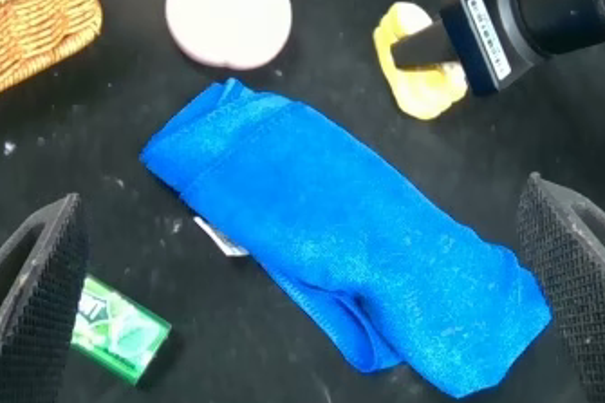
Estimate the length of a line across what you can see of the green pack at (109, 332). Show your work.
Actual span ≈ 2.8 cm
Edges: (94, 357), (130, 301)
Span in the image = √((130 - 94)² + (357 - 301)²) = 67 px
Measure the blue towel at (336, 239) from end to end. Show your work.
Actual span ≈ 19.8 cm
Edges: (172, 119), (509, 365)
Span in the image = √((509 - 172)² + (365 - 119)²) = 417 px
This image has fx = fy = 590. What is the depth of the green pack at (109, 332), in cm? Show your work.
Distance from the camera = focal length · actual span / span in the image = 590 · 2.8 / 67 = 24.7 cm
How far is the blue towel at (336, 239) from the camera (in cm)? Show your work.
Distance from the camera = focal length · actual span / span in the image = 590 · 19.8 / 417 = 28.0 cm
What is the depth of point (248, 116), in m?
0.294
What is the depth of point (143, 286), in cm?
28.4
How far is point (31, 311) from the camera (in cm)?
8.8
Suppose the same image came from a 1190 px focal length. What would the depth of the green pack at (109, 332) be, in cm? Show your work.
Distance from the camera = focal length · actual span / span in the image = 1190 · 2.8 / 67 = 49.7 cm
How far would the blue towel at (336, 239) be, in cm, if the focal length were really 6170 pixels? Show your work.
Distance from the camera = focal length · actual span / span in the image = 6170 · 19.8 / 417 = 293.0 cm
